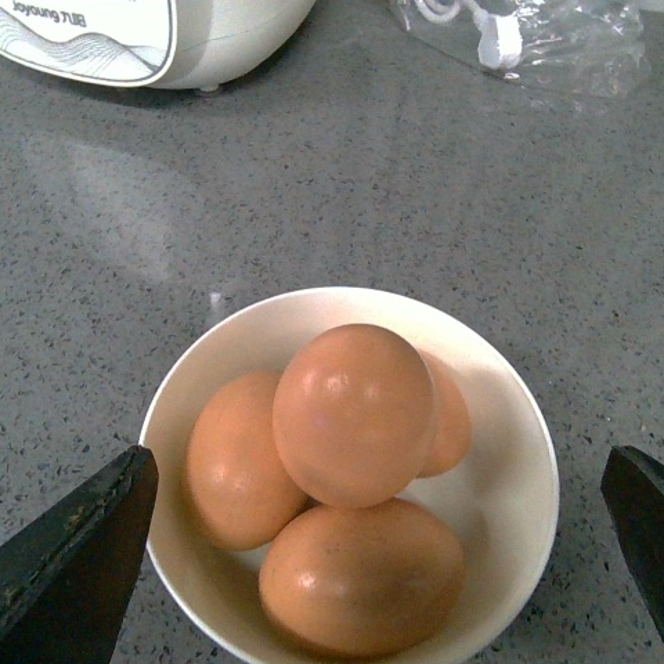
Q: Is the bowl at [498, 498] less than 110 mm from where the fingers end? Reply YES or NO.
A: YES
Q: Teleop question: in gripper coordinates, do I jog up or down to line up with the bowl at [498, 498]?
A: down
